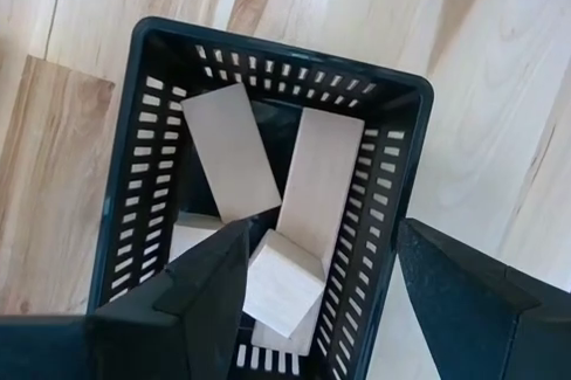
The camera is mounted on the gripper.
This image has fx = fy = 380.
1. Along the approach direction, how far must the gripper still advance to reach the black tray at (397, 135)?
approximately 5.6 cm
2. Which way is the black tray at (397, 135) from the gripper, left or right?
right
